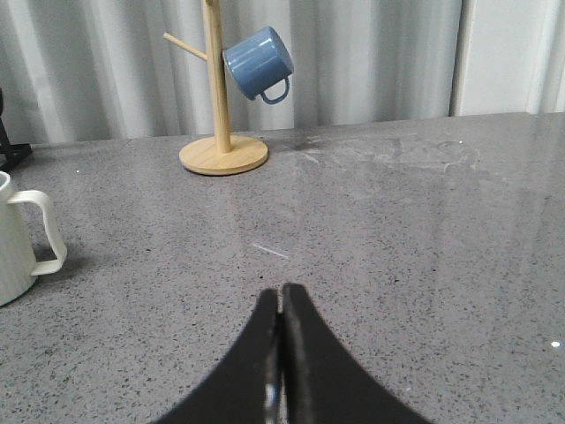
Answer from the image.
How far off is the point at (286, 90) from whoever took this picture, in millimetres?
585 mm
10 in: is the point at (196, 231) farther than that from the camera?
yes
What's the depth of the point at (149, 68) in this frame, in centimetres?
72.9 cm
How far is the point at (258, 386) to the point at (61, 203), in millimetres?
538 mm
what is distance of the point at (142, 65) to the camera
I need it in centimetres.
71.9 cm
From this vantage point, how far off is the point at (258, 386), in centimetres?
7.0 cm
